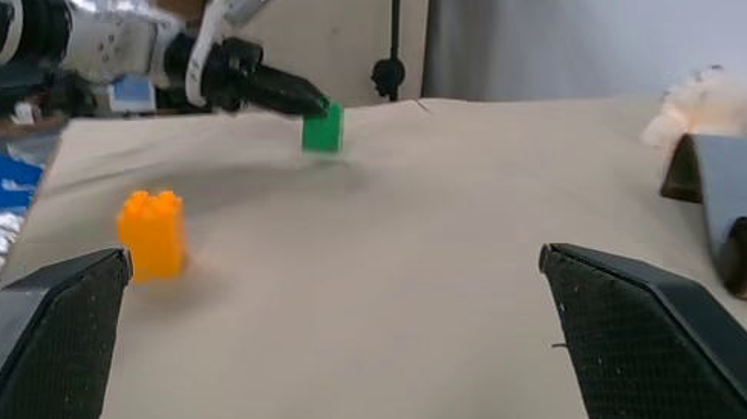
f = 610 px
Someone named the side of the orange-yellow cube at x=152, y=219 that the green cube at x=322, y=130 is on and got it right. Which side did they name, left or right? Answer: right
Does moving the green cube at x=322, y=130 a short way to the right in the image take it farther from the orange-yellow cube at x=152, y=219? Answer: yes
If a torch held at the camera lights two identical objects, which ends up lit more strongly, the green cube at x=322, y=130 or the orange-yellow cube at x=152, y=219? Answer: the orange-yellow cube
